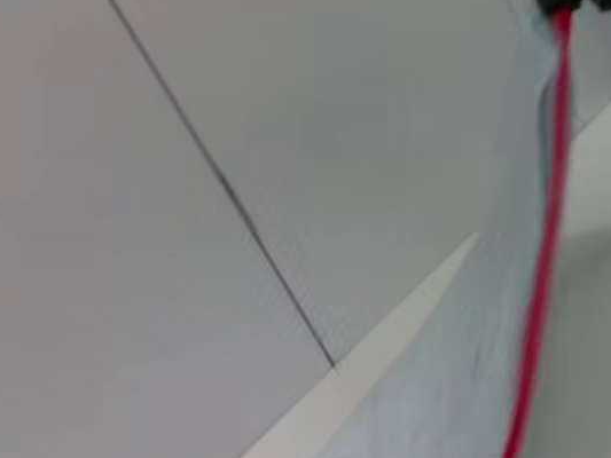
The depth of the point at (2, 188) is 384 millimeters.
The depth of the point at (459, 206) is 598 millimeters.
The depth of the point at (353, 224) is 532 millimeters.
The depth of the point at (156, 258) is 429 millimeters.
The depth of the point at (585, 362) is 481 millimeters.
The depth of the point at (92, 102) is 425 millimeters.
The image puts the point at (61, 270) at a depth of 394 millimeters.
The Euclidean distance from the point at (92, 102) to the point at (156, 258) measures 102 millimeters.
